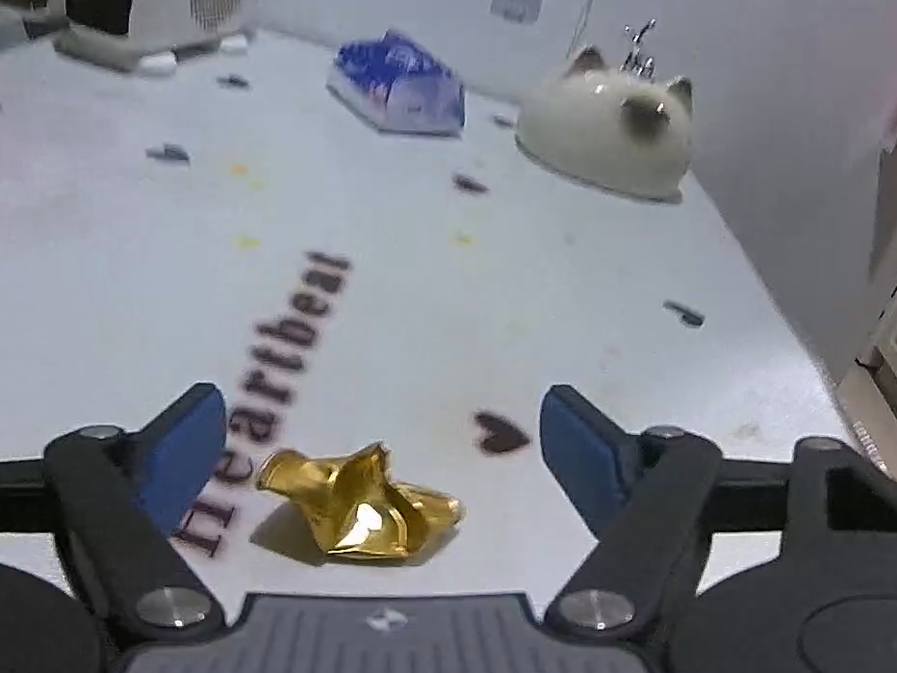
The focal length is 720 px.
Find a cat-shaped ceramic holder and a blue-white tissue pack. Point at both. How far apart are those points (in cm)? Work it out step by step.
Cat-shaped ceramic holder: at (608, 131), depth ≈ 62.9 cm
Blue-white tissue pack: at (398, 86), depth ≈ 61.2 cm
Gap across the image ≈ 19.5 cm
Depth gap = 62.9 - 61.2 = 1.7 cm
Distance = sqrt(gap across the image^2 + depth gap^2) = sqrt(19.5^2 + 1.7^2) = 19.6 cm
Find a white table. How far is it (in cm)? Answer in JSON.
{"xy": [50, 261], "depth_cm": 32.4}
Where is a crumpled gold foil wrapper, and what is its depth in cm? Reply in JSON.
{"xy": [363, 511], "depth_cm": 22.9}
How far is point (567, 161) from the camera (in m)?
0.650
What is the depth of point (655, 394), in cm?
36.6
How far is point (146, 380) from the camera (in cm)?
27.4
